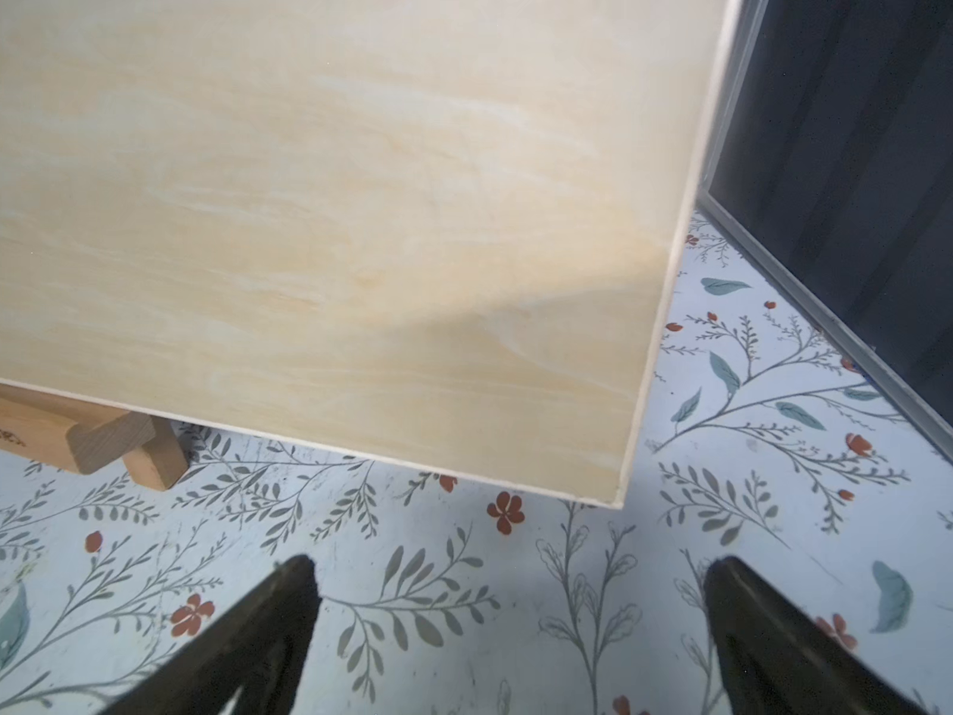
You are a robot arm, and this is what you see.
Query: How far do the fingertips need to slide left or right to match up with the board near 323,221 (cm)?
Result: 5.7 cm to the left or so.
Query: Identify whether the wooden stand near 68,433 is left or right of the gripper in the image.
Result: Looks like left.
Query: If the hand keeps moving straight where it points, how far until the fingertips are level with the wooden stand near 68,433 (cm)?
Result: The wooden stand near 68,433 is 5.2 cm ahead.
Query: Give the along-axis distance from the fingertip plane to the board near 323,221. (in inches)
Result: 2.2 in.
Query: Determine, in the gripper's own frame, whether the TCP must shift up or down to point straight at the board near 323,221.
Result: It's up in the gripper's frame.
